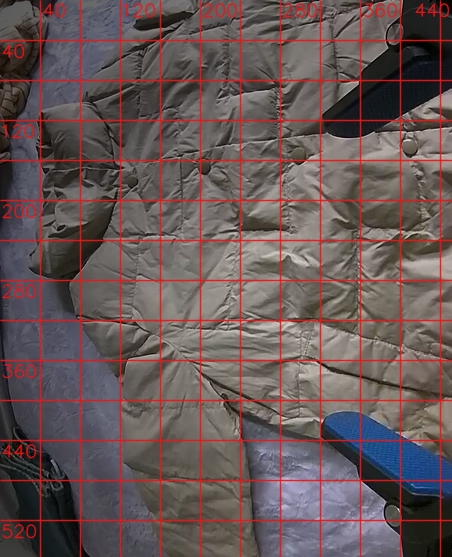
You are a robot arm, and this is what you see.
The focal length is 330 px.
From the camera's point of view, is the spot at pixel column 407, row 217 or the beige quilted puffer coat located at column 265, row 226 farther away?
the beige quilted puffer coat located at column 265, row 226
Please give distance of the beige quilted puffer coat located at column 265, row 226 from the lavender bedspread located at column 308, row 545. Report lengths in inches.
About 15.9 in.
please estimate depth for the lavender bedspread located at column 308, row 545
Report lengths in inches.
Around 12.5 in.
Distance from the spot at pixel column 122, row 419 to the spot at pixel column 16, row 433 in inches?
My estimate is 15.1 in.
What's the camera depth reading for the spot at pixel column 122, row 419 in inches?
About 15.6 in from the camera.
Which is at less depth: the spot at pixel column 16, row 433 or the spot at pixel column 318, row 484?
Closer: the spot at pixel column 318, row 484
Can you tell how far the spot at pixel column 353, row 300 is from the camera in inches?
Depth: 10.8 in.
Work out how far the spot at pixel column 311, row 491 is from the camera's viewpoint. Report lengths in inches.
It's about 12.6 in away.
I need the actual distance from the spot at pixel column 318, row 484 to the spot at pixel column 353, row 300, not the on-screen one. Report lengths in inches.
About 8.7 in, straight-line.
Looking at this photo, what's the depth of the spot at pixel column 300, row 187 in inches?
I'd say 11.3 in.
